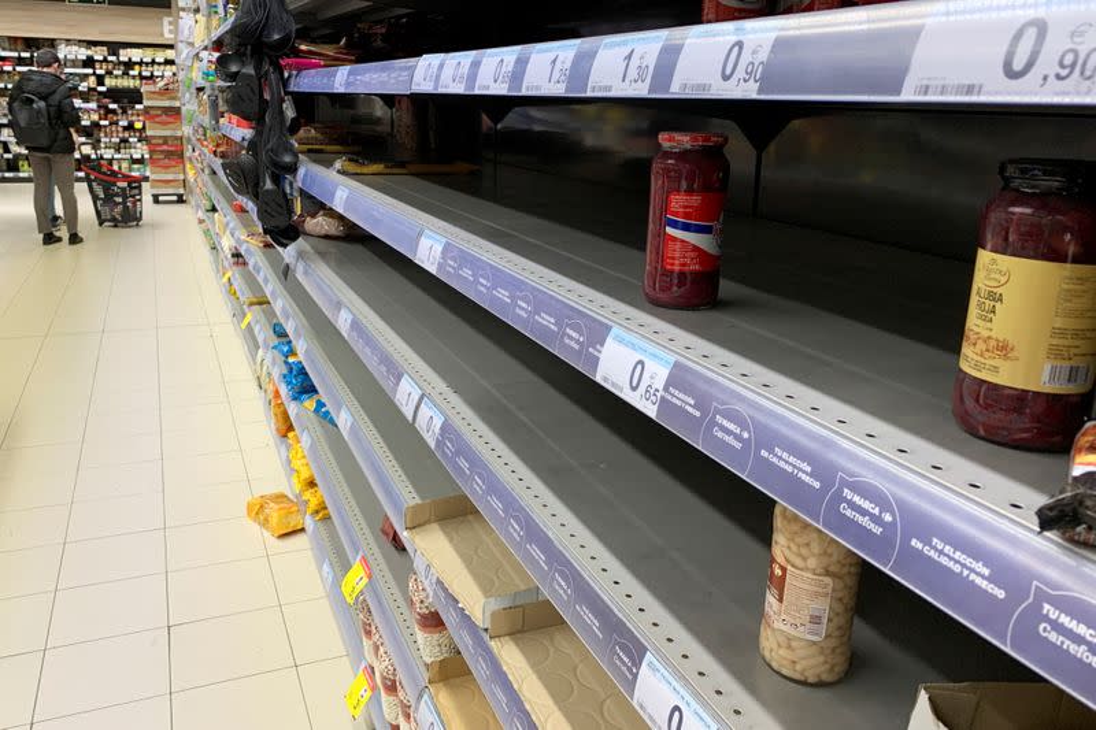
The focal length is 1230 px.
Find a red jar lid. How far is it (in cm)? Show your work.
Location: (692, 140)
Endpoints: (659, 140), (726, 139)
Span in the image = √((726 - 659)² + (140 - 139)²) = 67 px
Real span ≈ 7.0 cm
Distance from the camera = focal length · real span / span in the image = 1230 · 7.0 / 67 = 128.5 cm
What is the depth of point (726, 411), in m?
1.11
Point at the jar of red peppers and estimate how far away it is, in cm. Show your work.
Location: (685, 219)
Endpoints: (678, 308), (693, 133)
Span in the image = √((693 - 678)² + (308 - 133)²) = 176 px
Real span ≈ 18.8 cm
Distance from the camera = focal length · real span / span in the image = 1230 · 18.8 / 176 = 131.4 cm
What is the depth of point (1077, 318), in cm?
94.3
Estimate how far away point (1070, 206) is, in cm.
93.9
